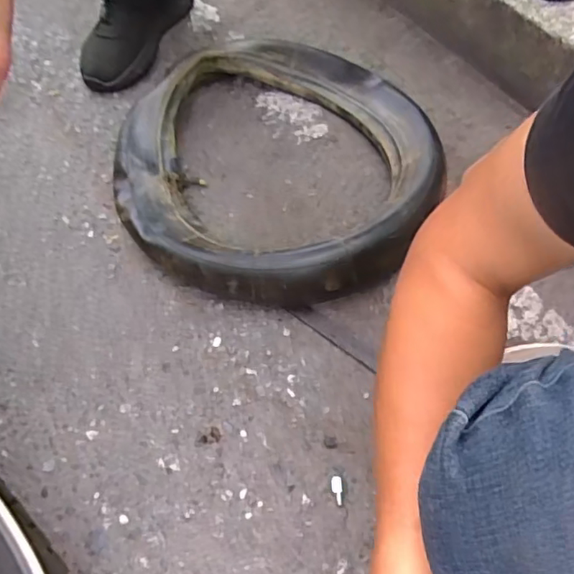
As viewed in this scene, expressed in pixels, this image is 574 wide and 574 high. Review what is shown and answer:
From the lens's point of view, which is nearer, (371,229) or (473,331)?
(473,331)

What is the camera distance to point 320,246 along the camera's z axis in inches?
24.17

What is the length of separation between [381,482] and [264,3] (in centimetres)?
88.0

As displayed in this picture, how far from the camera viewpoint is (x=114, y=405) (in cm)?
61.8

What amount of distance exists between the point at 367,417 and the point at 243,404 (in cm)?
13.0

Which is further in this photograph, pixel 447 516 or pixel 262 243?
pixel 262 243

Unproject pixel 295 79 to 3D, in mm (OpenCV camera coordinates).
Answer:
(14, -291, 820)

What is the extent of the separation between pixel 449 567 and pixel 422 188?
50.3 cm

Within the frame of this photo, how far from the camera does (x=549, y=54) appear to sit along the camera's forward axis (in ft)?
2.276

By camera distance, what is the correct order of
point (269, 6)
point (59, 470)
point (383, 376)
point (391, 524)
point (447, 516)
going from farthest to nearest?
point (269, 6) → point (59, 470) → point (383, 376) → point (391, 524) → point (447, 516)

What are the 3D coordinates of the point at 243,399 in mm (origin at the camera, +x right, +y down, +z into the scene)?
(-45, 119, 609)

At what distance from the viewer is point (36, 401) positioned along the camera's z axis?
0.628 metres

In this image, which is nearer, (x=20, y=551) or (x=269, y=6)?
(x=20, y=551)

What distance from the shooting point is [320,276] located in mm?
609

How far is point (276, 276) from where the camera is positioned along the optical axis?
0.610 meters

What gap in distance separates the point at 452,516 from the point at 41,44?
98.5 centimetres

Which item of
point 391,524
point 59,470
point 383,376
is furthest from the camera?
point 59,470

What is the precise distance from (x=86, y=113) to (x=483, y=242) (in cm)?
70.1

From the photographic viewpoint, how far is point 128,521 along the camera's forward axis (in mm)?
554

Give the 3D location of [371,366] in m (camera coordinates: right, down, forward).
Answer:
(0.093, 0.087, 0.625)

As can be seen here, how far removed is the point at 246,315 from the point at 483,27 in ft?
1.675

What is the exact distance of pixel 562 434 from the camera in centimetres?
21.1

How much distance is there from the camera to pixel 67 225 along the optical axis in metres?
0.756
